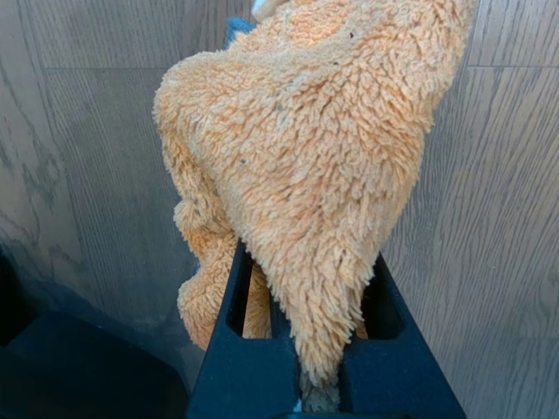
The spot at pixel (86,267) nearer to the lens than the spot at pixel (475,98)? Return JSON. Answer: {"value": false}
I need the actual distance from the spot at pixel (487,37) to the spot at pixel (475,98), not the on-screen one. Use cm. Return JSON. Answer: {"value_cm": 5}
Depth of the spot at pixel (496,364) from the viewer (cm)? Return JSON. Answer: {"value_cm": 55}
